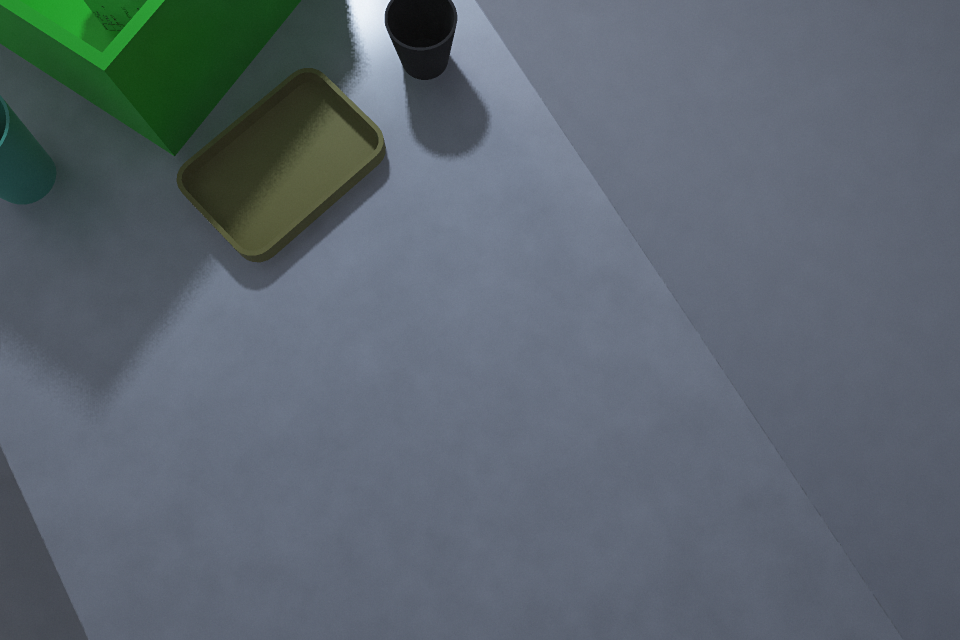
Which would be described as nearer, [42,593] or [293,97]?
[293,97]

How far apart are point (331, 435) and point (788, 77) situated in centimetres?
160.6

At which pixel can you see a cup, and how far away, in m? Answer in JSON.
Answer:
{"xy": [422, 32], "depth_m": 0.880}

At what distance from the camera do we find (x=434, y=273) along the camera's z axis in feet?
2.722

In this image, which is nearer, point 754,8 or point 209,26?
point 209,26

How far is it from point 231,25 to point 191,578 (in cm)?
54.1

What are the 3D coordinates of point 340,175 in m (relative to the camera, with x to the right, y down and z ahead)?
(-0.147, -0.152, 0.850)

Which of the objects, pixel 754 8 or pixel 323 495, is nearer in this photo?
pixel 323 495

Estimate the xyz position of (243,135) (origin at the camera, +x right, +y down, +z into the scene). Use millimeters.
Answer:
(-251, -196, 860)

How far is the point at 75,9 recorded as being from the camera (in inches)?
35.15

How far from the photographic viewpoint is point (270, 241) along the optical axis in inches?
32.77

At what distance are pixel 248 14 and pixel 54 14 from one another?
24.1 centimetres

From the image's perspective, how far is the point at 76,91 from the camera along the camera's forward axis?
2.836ft

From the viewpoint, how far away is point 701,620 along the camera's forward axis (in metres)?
0.754

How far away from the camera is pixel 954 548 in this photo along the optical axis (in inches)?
66.40

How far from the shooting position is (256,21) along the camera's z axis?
0.849 m

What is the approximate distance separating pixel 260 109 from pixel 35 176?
23.1 centimetres

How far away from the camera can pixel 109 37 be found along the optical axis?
2.904ft
